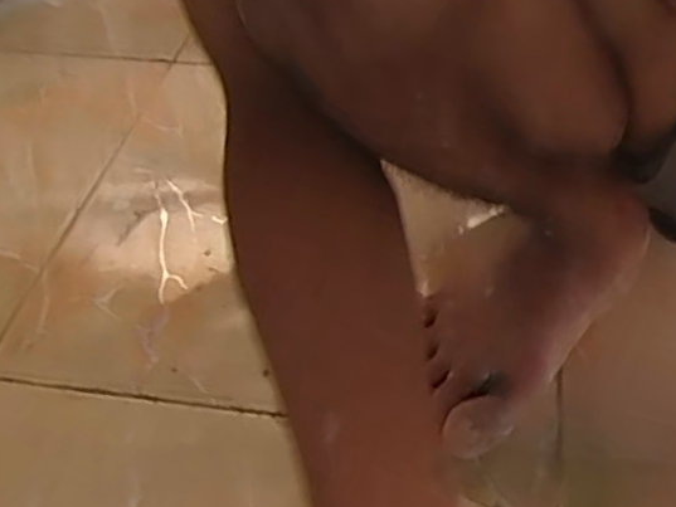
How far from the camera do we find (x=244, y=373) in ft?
1.81

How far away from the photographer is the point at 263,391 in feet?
1.78

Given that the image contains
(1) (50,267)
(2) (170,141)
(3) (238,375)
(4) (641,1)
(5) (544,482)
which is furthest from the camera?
(2) (170,141)

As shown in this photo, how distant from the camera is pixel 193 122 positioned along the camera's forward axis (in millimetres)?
742

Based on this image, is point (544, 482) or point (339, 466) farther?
point (544, 482)

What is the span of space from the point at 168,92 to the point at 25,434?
0.37m

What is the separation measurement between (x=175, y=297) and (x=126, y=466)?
0.14 metres

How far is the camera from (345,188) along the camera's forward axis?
36.9 cm

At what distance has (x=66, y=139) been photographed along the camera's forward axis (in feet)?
2.42

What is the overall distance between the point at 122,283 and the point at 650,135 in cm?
40.9

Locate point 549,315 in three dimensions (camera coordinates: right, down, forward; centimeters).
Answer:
(14.0, 4.1, 52.1)

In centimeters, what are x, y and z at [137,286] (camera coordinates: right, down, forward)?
(-15.4, 2.5, 62.2)

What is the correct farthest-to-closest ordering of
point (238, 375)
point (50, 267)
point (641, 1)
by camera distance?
point (50, 267), point (238, 375), point (641, 1)

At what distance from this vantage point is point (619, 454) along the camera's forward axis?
19.89 inches

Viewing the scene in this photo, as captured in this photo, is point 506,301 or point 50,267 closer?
point 506,301

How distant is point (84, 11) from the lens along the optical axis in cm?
89.0

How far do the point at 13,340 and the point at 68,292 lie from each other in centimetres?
5.2

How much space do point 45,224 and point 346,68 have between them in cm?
47.9

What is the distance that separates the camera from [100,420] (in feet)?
1.78

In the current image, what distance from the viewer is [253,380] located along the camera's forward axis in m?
0.55

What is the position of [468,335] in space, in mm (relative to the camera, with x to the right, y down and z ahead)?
(88, 55, 532)
